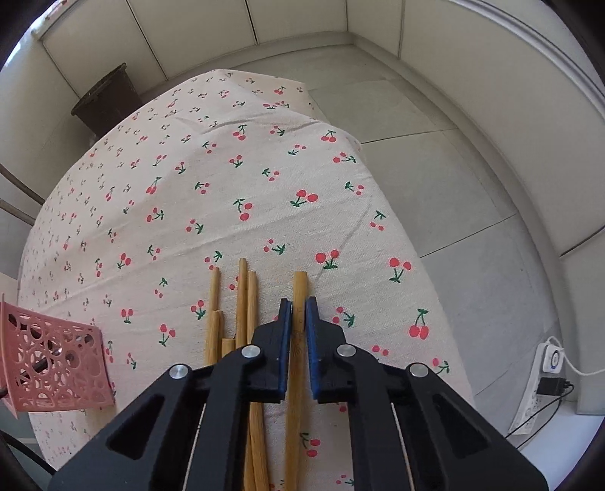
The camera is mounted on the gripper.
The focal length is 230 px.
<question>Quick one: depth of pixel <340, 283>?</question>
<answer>12.6 cm.</answer>
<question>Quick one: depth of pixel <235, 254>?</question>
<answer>14.0 cm.</answer>
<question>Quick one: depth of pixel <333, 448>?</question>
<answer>9.2 cm.</answer>
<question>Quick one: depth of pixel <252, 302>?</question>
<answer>12.6 cm.</answer>
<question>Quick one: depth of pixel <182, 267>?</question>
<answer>14.1 cm.</answer>
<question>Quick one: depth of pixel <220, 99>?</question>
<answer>19.7 cm.</answer>
